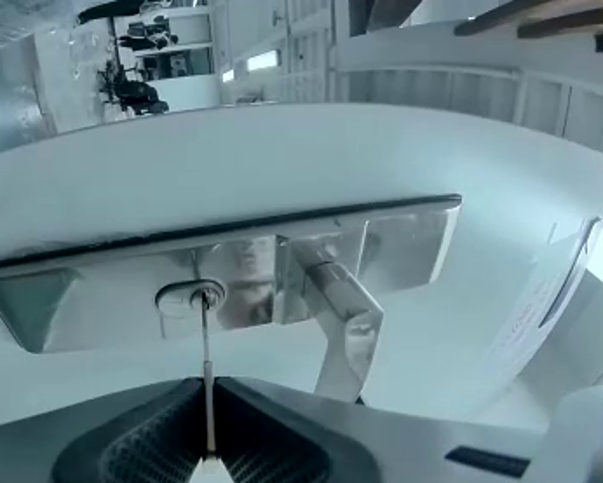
### Estimate the camera's range to the round keyhole at <192, 302>. I need it in centimetres. A rough figure will do. Number only.
14

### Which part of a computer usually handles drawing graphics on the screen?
The graphics processor (GPU)

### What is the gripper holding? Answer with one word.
Key

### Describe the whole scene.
A gripper reaches in from the bottom of the view toward a pale door with shiny metal hardware on it. The wide lens makes the door look curved, and the view is turned on its side. A cluttered room with pale walls can be seen beyond the door.

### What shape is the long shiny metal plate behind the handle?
It is a long, narrow rectangle.

